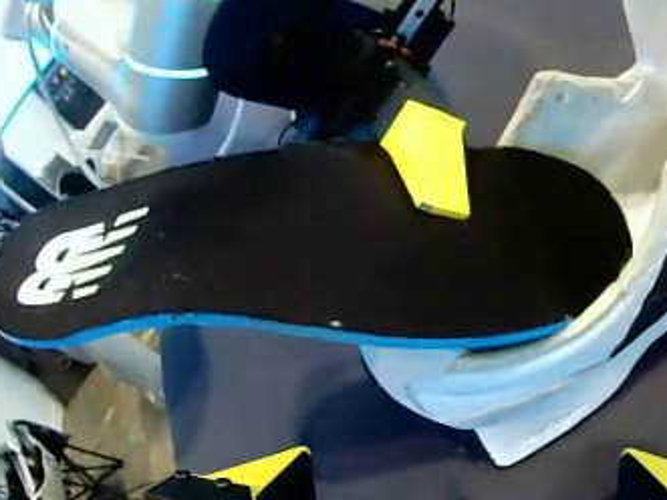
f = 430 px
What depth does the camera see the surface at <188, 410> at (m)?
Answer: Roughly 0.341 m.
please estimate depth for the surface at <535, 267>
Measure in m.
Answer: Roughly 0.119 m.
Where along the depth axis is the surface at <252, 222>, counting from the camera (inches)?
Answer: Roughly 4.5 in.
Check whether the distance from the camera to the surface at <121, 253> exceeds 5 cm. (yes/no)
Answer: Yes.
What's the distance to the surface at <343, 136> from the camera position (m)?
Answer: Roughly 0.197 m.
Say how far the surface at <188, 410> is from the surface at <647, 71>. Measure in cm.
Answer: Roughly 39.3 cm.
